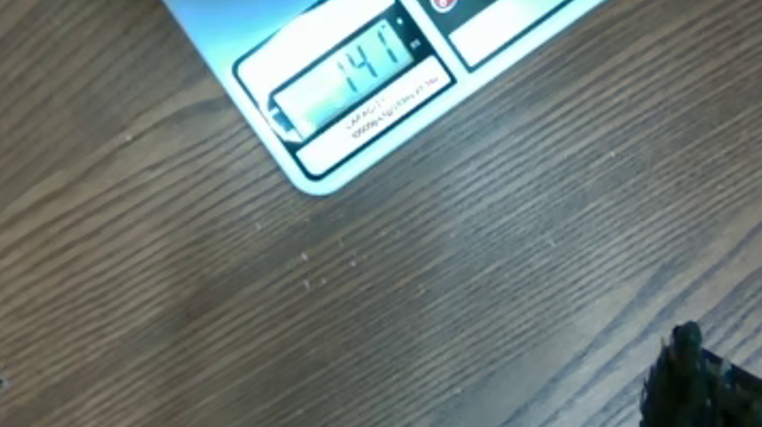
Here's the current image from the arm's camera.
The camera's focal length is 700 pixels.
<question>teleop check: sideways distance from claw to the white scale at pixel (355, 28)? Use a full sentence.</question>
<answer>The lateral move that lines the hand up with the white scale at pixel (355, 28) is 0.4 inches right.</answer>
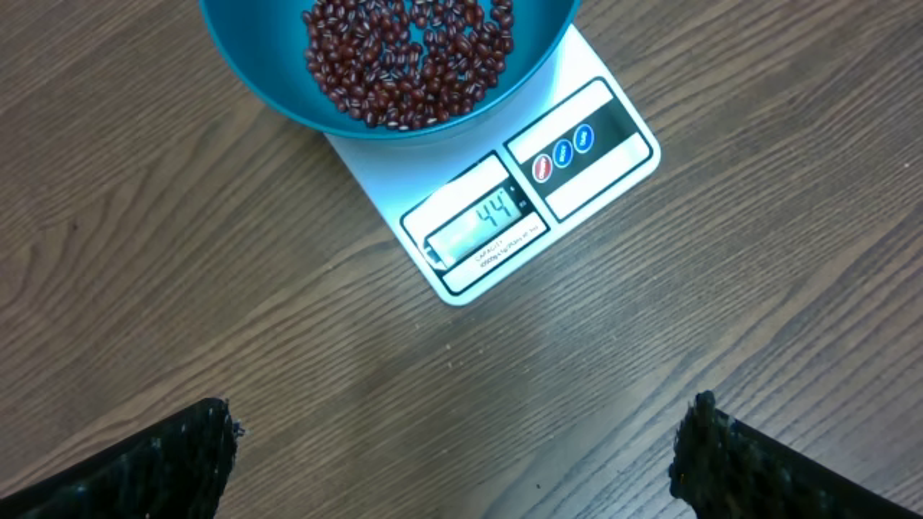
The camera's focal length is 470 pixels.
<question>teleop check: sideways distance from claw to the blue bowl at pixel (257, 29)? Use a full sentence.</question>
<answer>The lateral move that lines the hand up with the blue bowl at pixel (257, 29) is 3.9 inches left.</answer>
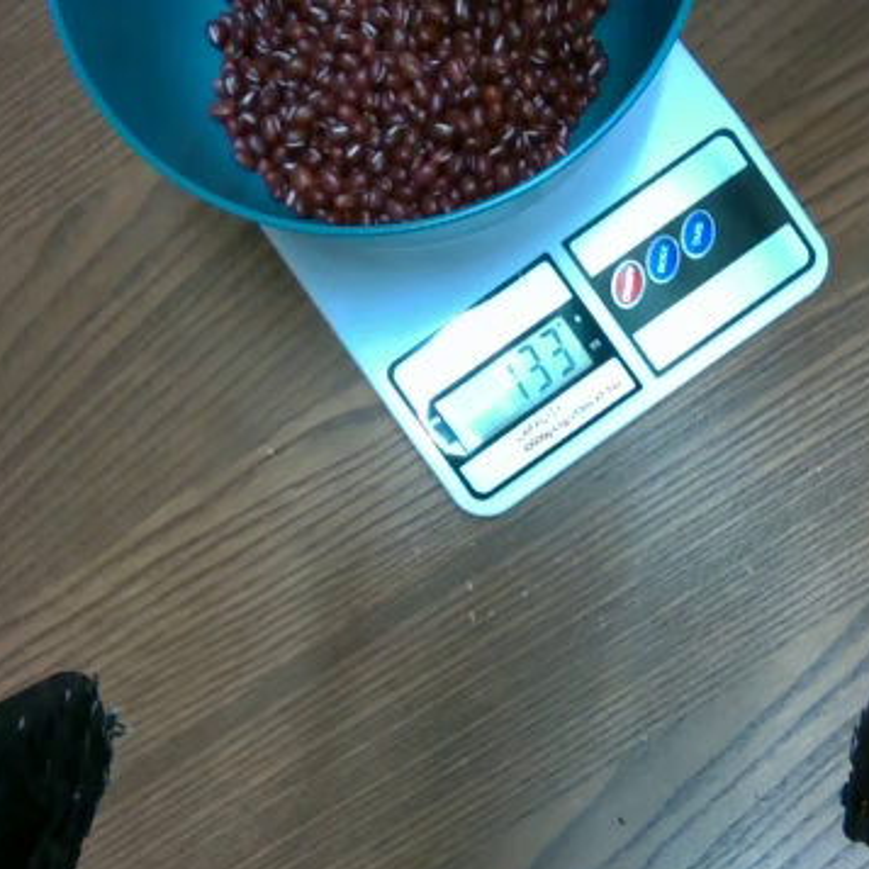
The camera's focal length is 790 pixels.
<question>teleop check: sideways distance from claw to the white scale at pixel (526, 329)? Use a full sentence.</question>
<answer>The lateral move that lines the hand up with the white scale at pixel (526, 329) is 0.4 inches right.</answer>
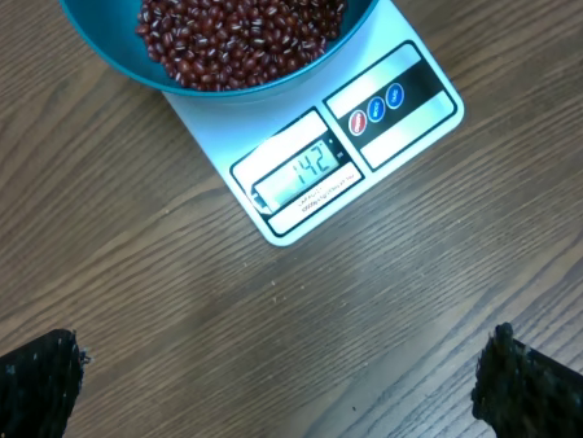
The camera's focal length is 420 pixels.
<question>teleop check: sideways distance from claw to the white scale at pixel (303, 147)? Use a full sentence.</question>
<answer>The lateral move that lines the hand up with the white scale at pixel (303, 147) is 0.4 inches right.</answer>
